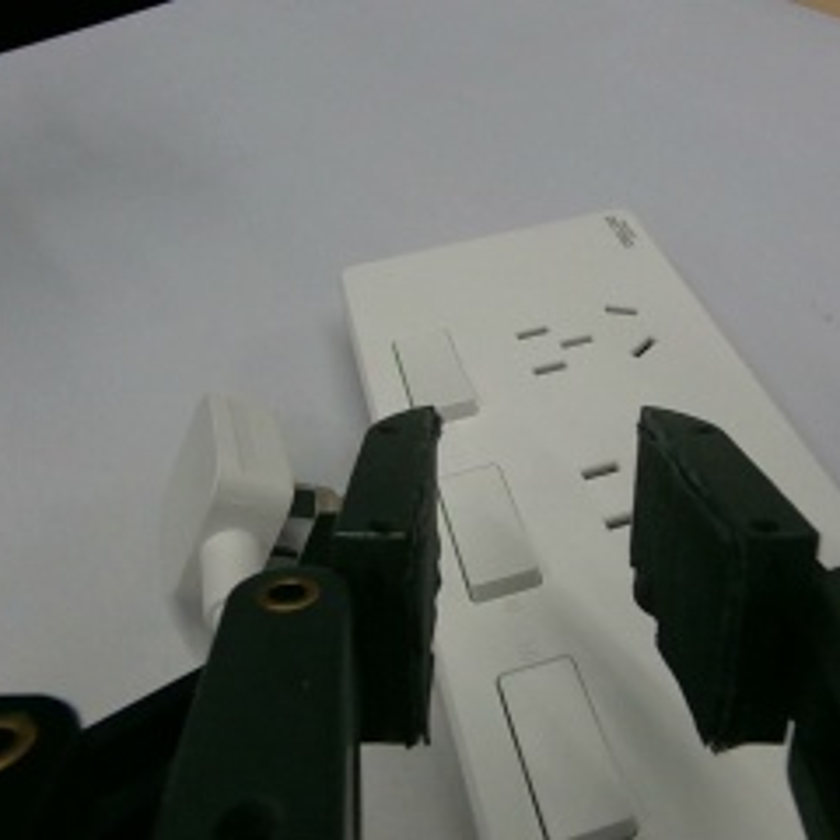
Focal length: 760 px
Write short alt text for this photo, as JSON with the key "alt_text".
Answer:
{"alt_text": "An open robot gripper over a power strip with switches, with a plug lying beside it on a pale surface"}
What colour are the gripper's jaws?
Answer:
Black
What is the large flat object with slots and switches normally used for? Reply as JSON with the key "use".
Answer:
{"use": "supplying electrical power to devices plugged into it"}
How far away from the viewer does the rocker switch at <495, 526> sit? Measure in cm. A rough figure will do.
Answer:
15 cm
